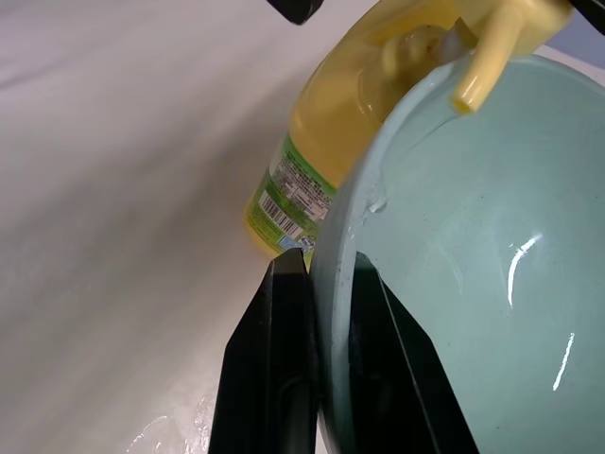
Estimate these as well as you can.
Input: I need the actual distance from the surface at (52,215) to the surface at (384,318), not the on-screen one. Report lengths in cm. No need to be exact.
Output: 23
Input: depth of the surface at (55,264)
Report lengths in cm. No need to be exact.
Output: 22
Input: please estimate depth for the surface at (384,318)
Report lengths in cm. No need to be exact.
Output: 7
Input: Which one's further back, the surface at (52,215) or the surface at (509,268)?
Output: surface at (52,215)
Input: How far does the surface at (531,420) sit from the surface at (495,248), in cm? No need to be exact.
Output: 7
Input: How far does the surface at (576,192) lie from the point of view of this shot, in cm? No need to be exact.
Output: 13
